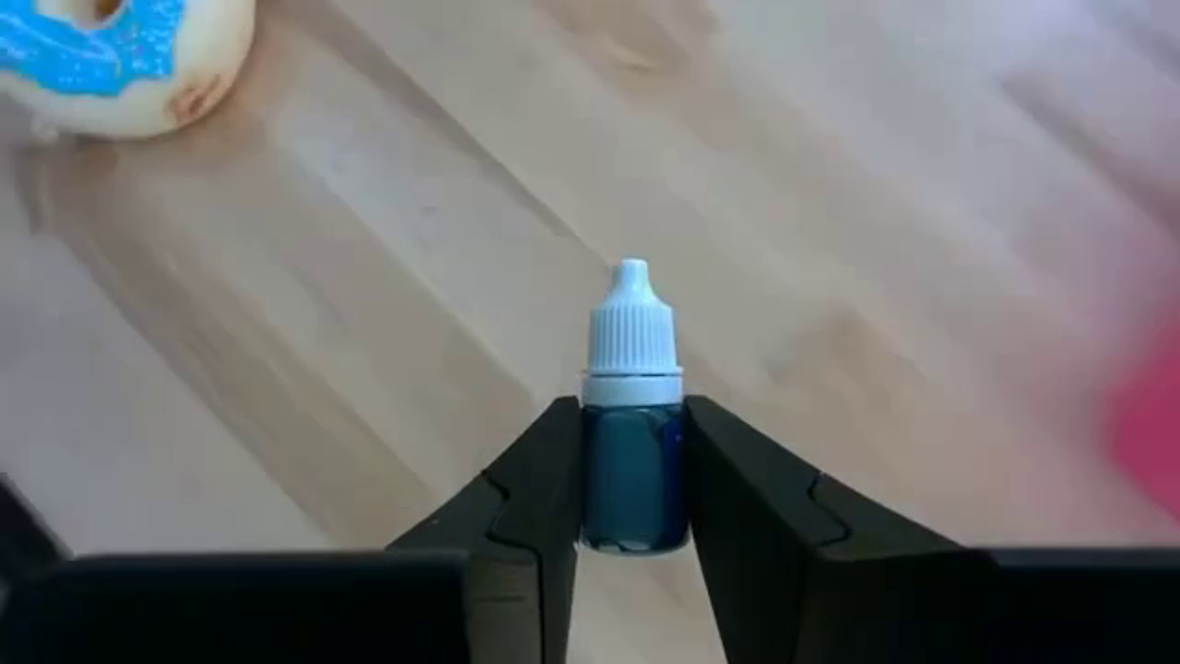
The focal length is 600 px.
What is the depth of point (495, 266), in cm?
19.4
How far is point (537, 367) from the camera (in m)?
0.19
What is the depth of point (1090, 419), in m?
0.18
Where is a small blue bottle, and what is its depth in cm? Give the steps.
Pixel: (633, 384)
Opposite edges: (634, 260), (634, 554)
Size in pixels = 554 - 260 = 294 px
Actual size ≈ 4.9 cm
Depth = focal length * actual size / size in pixels = 600 * 4.9 / 294 = 10.0 cm
